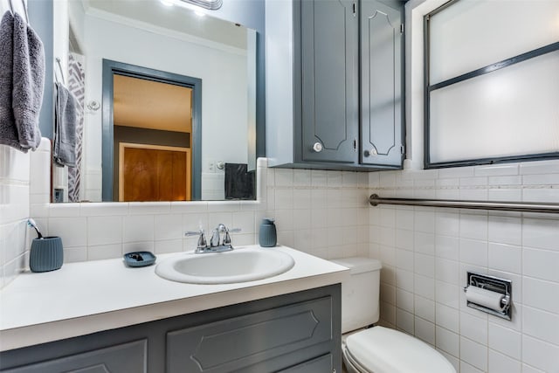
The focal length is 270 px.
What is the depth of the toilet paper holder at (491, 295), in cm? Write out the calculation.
Edges: (464, 291), (512, 301)
True size ≈ 21.1 cm
Size in pixels = √((512 − 464)² + (301 − 291)²) = 49 px
Depth = focal length × true size / size in pixels = 270 × 21.1 / 49 = 116.3 cm
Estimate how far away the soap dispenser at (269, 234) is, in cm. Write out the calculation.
Edges: (267, 218), (267, 247)
True size ≈ 14.4 cm
Size in pixels = 247 − 218 = 29 px
Depth = focal length × true size / size in pixels = 270 × 14.4 / 29 = 134.1 cm
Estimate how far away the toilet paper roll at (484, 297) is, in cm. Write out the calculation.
Edges: (465, 292), (501, 302)
True size ≈ 16.4 cm
Size in pixels = √((501 − 465)² + (302 − 292)²) = 37 px
Depth = focal length × true size / size in pixels = 270 × 16.4 / 37 = 119.7 cm
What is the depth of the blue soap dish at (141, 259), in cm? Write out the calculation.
Edges: (123, 260), (156, 258)
True size ≈ 12.3 cm
Size in pixels = √((156 − 123)² + (260 − 258)²) = 33 px
Depth = focal length × true size / size in pixels = 270 × 12.3 / 33 = 100.6 cm
